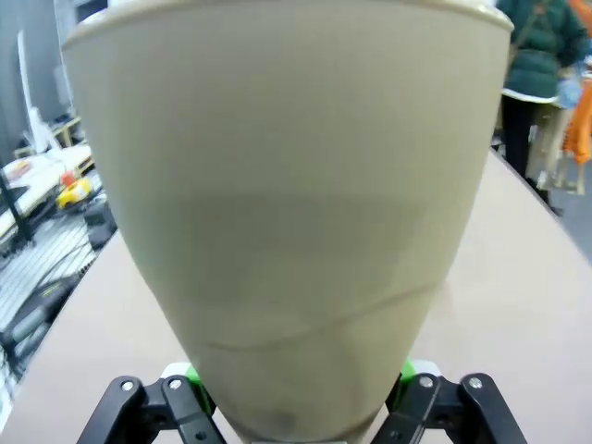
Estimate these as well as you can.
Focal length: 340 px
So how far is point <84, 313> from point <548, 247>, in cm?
The estimated distance from point <548, 247> to point <84, 313> is 51.9 cm.
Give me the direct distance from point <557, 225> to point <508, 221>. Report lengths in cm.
The real-world distance between point <557, 225> and point <508, 221> is approximately 8.1 cm.
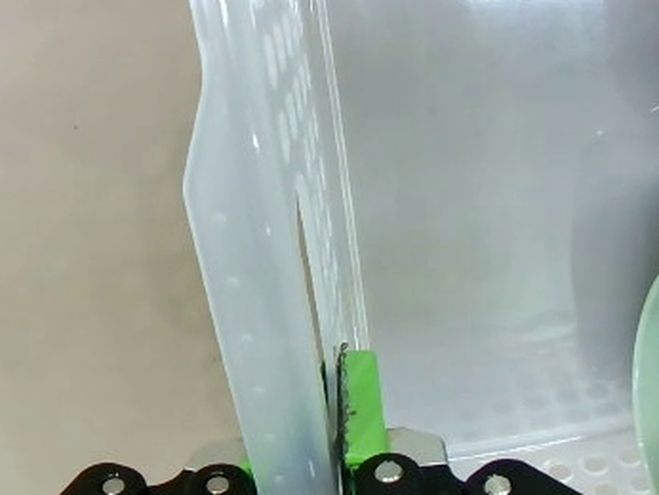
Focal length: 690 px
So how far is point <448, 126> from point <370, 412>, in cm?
The estimated distance from point <370, 412> to point <448, 126> is 8.6 cm.
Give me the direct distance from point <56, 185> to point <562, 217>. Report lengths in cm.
The real-world distance between point <56, 185> and point <562, 217> is approximately 13.9 cm.
